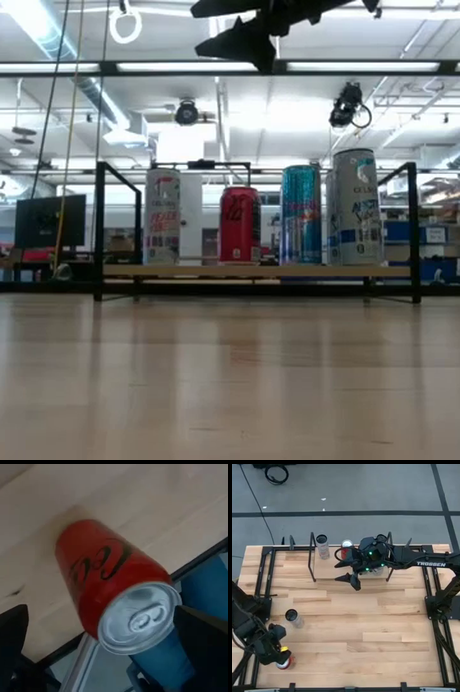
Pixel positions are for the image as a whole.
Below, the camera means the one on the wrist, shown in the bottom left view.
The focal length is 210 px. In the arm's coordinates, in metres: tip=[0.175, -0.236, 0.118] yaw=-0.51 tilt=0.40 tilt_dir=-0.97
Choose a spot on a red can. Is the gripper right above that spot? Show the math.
Red can: at (100, 575)
Where the gripper would land: (86, 588)
Gap right in the picture ≈ 0.011 m
Gap up in the picture ≈ 0.007 m
Picture right, in the arm's axes = (cos(yaw), sin(yaw)) = (cos(-0.51), sin(-0.51)) = (0.873, -0.488)
Picture up, in the arm's axes = (-sin(yaw), cos(yaw)) = (0.488, 0.873)
Move = gap right · picture right + gap up · picture up = 0.011 · (0.873, -0.488) + 0.007 · (0.488, 0.873) = (0.013, 0.001) m
New position = tip + move = (0.175, -0.236) + (0.013, 0.001) = (0.188, -0.235) m
Distance to move = √(0.013² + 0.001²) = 0.013 m
Lined up (within 0.02 m)? 0.013 < 0.02, so yes
